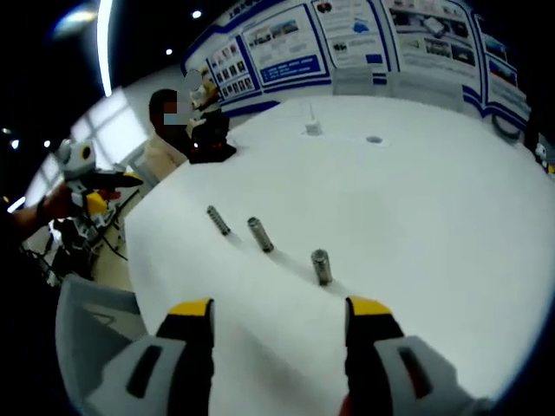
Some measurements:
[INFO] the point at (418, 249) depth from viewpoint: 17.3 cm
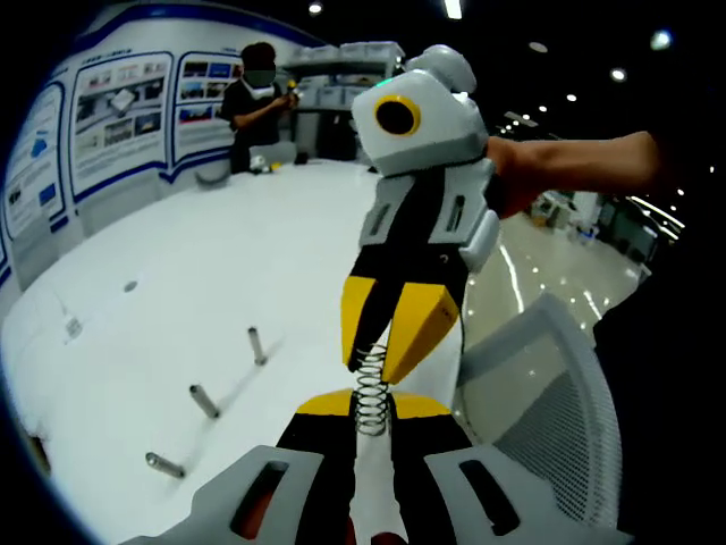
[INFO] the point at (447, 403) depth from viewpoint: 25.9 cm
